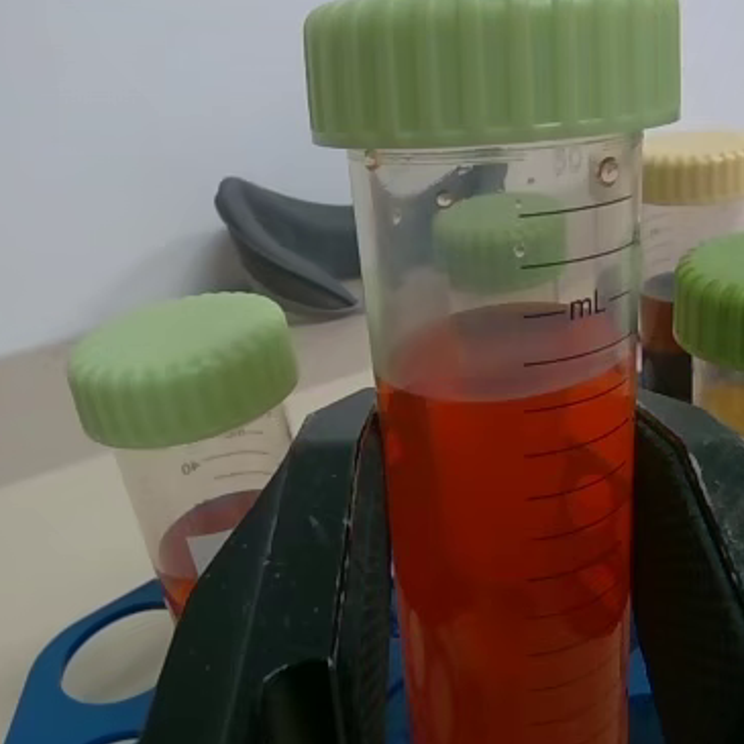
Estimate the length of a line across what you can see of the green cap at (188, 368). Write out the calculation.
Actual span ≈ 3.9 cm
Opposite edges: (75, 397), (290, 343)
Span in the image = √((290 − 75)² + (397 − 343)²) = 222 px
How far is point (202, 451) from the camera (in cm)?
13.1
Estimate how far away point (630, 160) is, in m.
0.077
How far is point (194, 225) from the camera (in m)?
0.535
